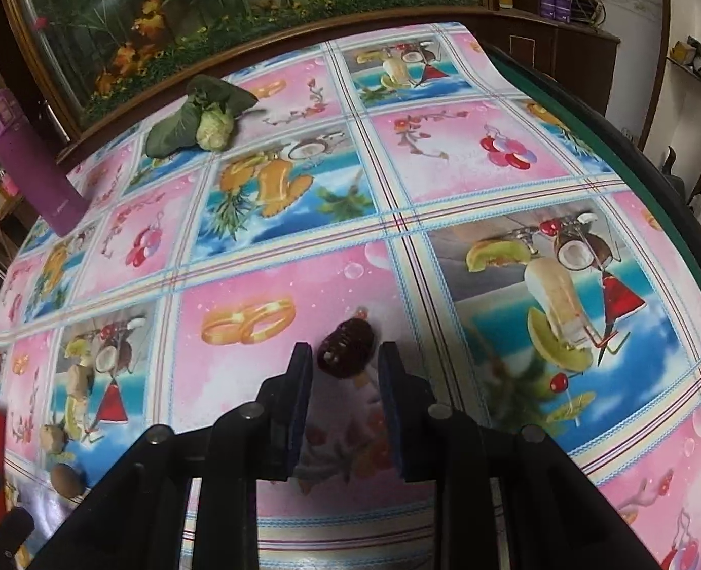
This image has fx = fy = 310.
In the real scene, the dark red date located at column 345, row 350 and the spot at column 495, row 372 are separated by 6.4 cm, point to point.
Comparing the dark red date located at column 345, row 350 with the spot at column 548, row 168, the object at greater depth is the spot at column 548, row 168.
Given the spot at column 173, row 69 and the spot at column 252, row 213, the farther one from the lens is the spot at column 173, row 69.
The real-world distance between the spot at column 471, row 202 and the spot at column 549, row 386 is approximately 11.2 cm.
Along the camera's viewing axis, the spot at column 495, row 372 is 11.7 cm out.
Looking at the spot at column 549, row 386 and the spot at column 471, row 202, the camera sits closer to the spot at column 549, row 386.
